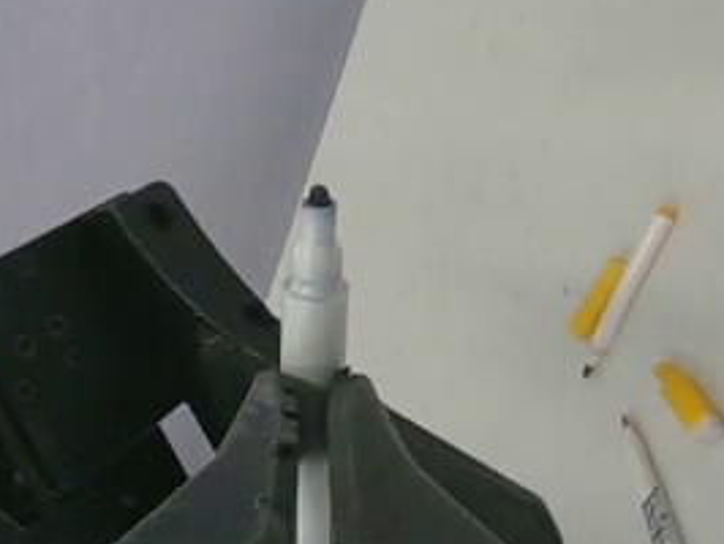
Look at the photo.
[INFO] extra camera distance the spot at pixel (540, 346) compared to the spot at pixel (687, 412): 9.2 centimetres
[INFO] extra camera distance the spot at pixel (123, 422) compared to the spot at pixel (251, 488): 12.8 centimetres
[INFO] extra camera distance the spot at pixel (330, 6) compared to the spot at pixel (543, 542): 65.6 centimetres
